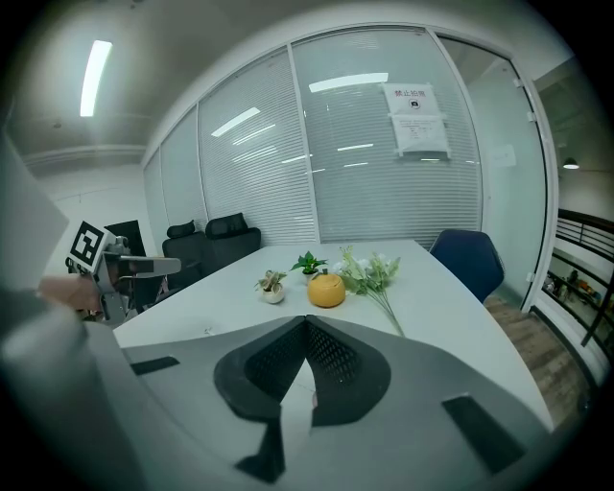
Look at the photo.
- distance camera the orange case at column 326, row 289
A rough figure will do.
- 33 cm
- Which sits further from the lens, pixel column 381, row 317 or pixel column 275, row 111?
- pixel column 275, row 111
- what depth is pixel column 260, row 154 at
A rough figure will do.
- 92 cm
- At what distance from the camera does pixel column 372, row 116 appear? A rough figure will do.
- 63 cm
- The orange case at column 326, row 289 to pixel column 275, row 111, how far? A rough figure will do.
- 116 cm
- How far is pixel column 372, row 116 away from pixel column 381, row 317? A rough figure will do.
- 100 cm
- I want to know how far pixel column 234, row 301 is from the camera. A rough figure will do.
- 41 cm
